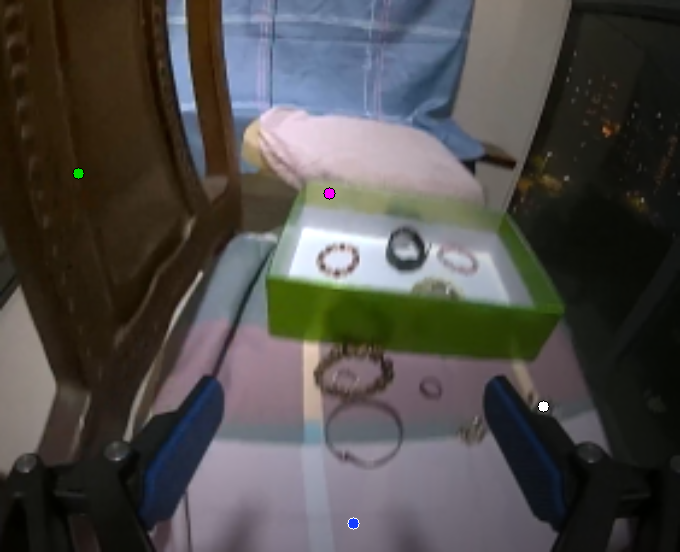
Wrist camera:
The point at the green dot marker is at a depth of fourteen centimetres.
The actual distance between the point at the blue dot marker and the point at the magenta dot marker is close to thirty-seven centimetres.
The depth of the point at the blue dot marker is twenty centimetres.
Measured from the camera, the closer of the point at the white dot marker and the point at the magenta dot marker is the point at the white dot marker.
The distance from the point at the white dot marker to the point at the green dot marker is thirty-nine centimetres.
